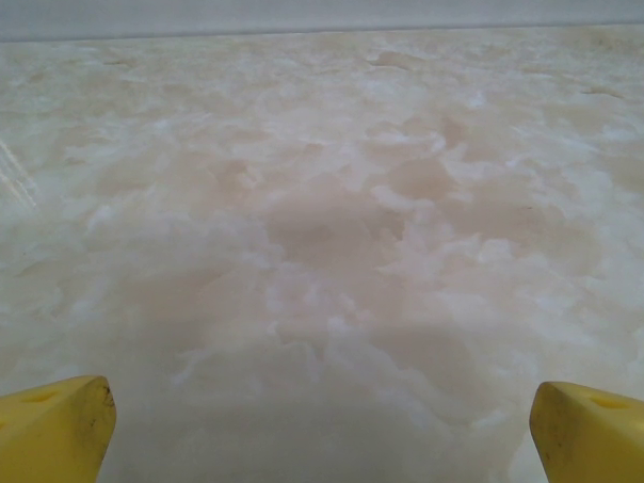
Query: Point (585, 230) further away than point (356, 105)?
Result: Nope.
Query: Is the camera closer to point (108, 70) than to point (411, 321)?
Result: Nope.
Query: Looking at this photo, what's the depth of point (79, 199), in mm?
Result: 232mm.
